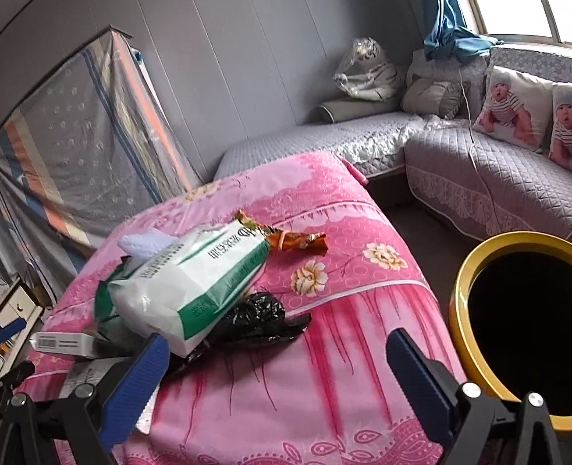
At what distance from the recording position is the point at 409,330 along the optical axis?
19.7 cm

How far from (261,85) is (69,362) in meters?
2.04

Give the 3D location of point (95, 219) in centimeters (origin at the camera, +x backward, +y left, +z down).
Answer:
(-151.8, 130.6, -11.9)

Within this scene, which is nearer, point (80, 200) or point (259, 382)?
point (259, 382)

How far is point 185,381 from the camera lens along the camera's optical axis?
21.1cm

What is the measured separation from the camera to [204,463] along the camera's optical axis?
5.32 inches

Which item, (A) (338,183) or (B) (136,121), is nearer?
(A) (338,183)

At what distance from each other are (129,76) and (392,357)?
1.78 meters

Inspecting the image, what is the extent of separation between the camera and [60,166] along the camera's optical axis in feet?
4.28

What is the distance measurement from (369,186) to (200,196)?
0.86 meters

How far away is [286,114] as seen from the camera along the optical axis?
77.41 inches

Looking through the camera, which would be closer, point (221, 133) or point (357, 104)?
point (357, 104)

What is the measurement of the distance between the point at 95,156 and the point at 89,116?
0.880 ft

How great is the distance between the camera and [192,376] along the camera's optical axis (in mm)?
215

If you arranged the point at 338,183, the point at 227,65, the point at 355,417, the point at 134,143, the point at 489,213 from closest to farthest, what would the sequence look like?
the point at 355,417 < the point at 338,183 < the point at 489,213 < the point at 134,143 < the point at 227,65

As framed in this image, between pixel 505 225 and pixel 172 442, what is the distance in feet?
2.96

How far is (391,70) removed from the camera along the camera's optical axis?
1658 mm

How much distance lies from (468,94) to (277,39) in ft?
4.54

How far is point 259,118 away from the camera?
6.399 feet

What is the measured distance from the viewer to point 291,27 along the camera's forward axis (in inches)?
64.12

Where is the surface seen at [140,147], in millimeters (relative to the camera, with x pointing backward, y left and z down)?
(-1406, 866, -534)

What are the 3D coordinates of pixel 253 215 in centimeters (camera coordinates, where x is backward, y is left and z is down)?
(-47.6, 5.8, -3.0)

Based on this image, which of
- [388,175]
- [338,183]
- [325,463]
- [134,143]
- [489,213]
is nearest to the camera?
[325,463]
